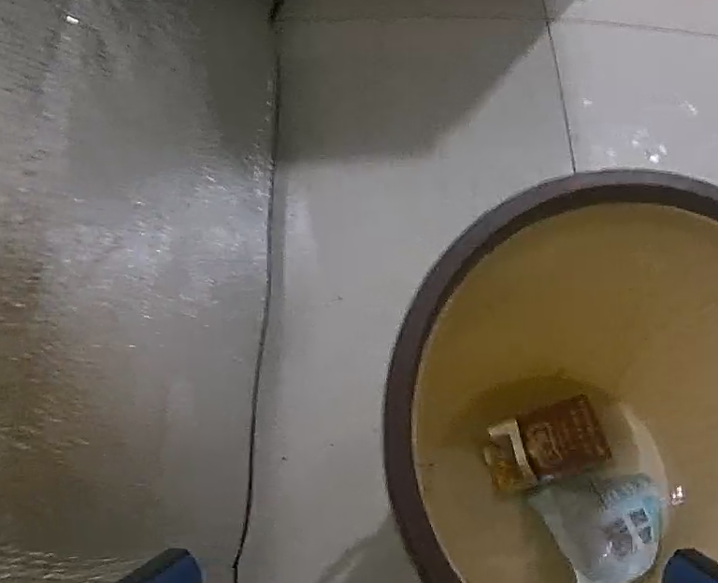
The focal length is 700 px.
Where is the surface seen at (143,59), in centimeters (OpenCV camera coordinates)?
(-9.8, -10.6, 29.3)

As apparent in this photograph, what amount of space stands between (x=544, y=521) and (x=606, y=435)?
0.279 ft

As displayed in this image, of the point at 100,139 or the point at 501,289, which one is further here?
the point at 501,289

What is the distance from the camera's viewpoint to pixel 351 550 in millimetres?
499

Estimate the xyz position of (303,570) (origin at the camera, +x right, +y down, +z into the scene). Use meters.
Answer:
(-0.045, 0.208, 0.495)

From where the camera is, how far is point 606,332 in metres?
0.447

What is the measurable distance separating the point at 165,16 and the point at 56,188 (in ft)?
0.486

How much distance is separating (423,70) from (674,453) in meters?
0.432

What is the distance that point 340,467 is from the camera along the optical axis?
1.723 feet

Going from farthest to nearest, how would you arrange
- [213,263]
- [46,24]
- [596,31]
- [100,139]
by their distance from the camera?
[596,31] > [213,263] > [100,139] > [46,24]

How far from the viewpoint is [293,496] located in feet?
1.701

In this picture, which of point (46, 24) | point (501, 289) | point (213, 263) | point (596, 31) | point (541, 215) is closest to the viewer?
point (46, 24)

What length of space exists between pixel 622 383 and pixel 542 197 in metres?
0.246

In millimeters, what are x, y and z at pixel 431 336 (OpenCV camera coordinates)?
(31, 19, 295)

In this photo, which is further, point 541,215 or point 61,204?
point 541,215

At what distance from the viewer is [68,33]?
8.56 inches

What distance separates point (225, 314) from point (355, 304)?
16.1 cm

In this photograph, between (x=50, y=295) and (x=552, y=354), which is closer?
(x=50, y=295)

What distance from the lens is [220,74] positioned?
1.413ft

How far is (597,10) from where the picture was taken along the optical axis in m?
0.705

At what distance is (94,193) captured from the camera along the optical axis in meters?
0.246

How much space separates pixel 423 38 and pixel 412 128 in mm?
121

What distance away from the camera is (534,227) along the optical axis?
0.316 metres
